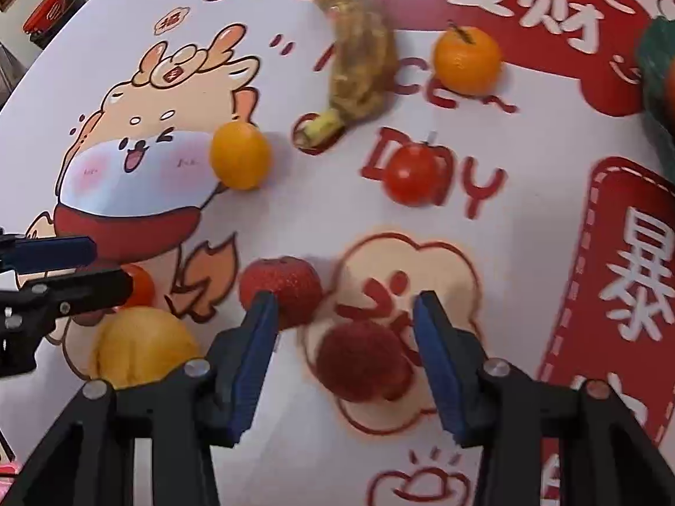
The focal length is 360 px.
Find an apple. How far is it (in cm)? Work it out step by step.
Location: (290, 277)
Opposite edges: (243, 270), (317, 307)
Span in the image = sqrt((317 - 243)^2 + (307 - 270)^2) = 83 px
Actual span: about 3.5 cm
Depth = focal length * actual span / span in the image = 360 * 3.5 / 83 = 15.2 cm
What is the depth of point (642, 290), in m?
0.130
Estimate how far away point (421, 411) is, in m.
0.132
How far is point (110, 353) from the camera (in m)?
0.117
